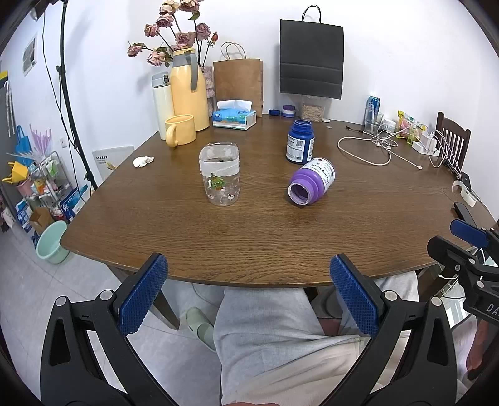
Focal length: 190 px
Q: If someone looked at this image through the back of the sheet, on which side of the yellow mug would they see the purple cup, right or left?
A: Left
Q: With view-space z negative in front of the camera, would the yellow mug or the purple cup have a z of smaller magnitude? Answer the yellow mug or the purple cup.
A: The purple cup
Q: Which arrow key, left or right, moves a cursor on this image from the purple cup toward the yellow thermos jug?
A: Left
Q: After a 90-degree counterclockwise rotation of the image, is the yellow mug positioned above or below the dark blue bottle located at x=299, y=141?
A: Below
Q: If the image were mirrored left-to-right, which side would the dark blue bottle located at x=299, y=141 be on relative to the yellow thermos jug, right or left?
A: Left
